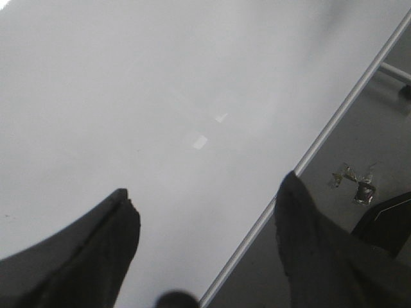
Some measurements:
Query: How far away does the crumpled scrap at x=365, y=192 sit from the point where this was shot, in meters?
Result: roughly 1.064 m
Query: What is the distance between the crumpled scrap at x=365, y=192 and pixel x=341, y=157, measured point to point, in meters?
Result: roughly 0.138 m
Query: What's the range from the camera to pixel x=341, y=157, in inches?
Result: roughly 43.9 in
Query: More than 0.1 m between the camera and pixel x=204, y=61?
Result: yes
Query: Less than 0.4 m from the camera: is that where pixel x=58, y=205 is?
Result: yes
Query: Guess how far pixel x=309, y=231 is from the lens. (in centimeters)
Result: roughly 9.1 cm
